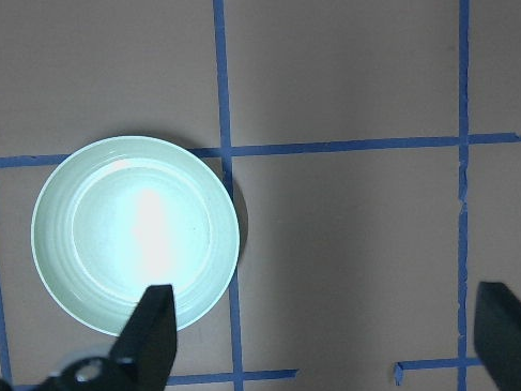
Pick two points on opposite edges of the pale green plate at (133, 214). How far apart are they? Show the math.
Real size: about 19.5 cm
Edges: (32, 244), (238, 224)
Apparent size = sqrt((238 - 32)^2 + (244 - 224)^2) = 207 px
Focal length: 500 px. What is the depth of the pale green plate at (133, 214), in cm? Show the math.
Depth = focal length * real size / apparent size = 500 * 19.5 / 207 = 47.1 cm
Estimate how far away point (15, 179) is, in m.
0.49
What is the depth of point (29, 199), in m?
0.49
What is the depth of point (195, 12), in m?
0.47
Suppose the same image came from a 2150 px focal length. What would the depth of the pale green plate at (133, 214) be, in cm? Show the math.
Depth = focal length * real size / apparent size = 2150 * 19.5 / 207 = 202.5 cm
